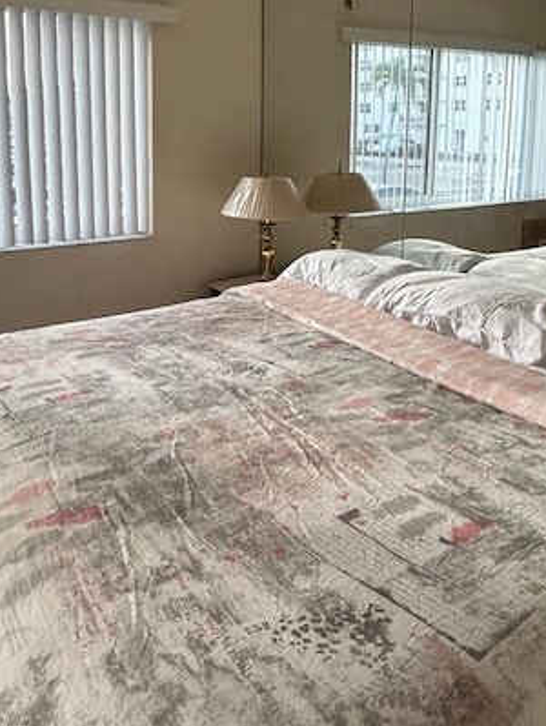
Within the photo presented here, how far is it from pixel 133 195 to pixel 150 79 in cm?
60

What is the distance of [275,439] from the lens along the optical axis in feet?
4.78

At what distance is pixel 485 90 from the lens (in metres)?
2.28

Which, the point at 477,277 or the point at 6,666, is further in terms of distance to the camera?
the point at 477,277

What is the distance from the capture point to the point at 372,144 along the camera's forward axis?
279cm

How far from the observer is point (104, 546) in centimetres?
112

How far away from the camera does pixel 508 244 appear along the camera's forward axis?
2.30 metres

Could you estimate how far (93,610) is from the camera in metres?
1.00

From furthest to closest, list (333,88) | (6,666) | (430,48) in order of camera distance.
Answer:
(333,88) → (430,48) → (6,666)

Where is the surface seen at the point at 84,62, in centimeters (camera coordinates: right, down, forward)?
(-90, -143, 266)

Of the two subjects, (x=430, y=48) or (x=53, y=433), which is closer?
(x=53, y=433)

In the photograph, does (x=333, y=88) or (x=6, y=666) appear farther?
(x=333, y=88)

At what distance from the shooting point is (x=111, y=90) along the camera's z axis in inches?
110

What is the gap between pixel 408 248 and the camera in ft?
8.95

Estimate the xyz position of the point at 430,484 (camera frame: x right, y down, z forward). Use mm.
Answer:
(296, 206, 1322)

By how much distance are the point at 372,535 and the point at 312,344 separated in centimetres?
91

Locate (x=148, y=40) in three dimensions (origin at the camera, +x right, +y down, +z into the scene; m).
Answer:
(-0.62, -1.60, 2.76)

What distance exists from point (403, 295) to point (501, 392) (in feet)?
1.98

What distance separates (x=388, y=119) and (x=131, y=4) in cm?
133

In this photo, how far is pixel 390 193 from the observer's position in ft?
9.12

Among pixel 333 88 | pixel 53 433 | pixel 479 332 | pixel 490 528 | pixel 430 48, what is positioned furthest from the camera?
pixel 333 88

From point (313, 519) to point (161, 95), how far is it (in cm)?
243

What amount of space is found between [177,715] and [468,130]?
221 centimetres
